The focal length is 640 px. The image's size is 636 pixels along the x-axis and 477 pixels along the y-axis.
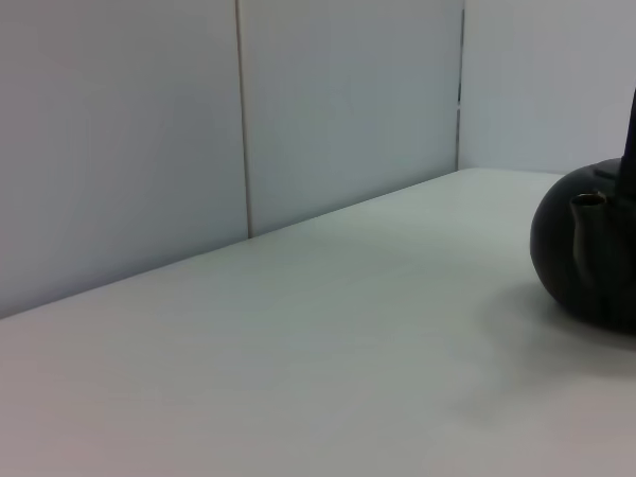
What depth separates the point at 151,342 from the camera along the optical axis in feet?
1.248

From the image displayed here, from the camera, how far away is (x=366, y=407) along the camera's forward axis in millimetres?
305

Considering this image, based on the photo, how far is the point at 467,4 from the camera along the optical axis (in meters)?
0.833

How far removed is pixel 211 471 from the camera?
0.262 m

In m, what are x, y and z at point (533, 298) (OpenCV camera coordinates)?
(0.142, 0.039, 0.430)

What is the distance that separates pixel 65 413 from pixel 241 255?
0.812 feet

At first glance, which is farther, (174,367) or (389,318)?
(389,318)

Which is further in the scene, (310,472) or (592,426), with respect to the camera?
(592,426)

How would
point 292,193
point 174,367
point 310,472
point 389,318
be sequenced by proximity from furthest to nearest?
point 292,193
point 389,318
point 174,367
point 310,472

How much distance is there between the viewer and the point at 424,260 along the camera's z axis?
0.514 metres

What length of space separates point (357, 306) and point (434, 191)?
362mm

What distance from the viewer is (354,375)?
335 millimetres

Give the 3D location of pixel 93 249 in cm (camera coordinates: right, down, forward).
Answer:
(-16.4, 0.8, 47.1)

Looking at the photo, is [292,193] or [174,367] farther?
[292,193]

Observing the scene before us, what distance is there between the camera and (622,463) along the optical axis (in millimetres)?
261

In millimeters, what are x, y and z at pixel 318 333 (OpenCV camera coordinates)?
(0, 57, 387)

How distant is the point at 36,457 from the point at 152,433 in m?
0.048

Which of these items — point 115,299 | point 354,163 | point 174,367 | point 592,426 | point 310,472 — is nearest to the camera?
point 310,472

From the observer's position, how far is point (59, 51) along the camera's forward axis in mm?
429

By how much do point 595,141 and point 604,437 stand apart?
23.15 inches

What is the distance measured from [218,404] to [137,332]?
4.25 inches

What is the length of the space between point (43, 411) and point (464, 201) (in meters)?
0.504

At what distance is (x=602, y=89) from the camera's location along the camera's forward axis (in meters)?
0.769
